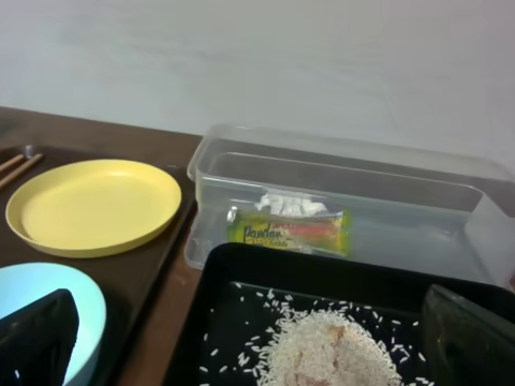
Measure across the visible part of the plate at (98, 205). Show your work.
True size ≈ 17.6 cm
Edge pixels: (6, 208), (177, 208)
Size in the image = 177 - 6 = 171 px
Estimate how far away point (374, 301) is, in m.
0.305
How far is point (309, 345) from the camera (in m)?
0.266
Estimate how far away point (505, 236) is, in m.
0.289
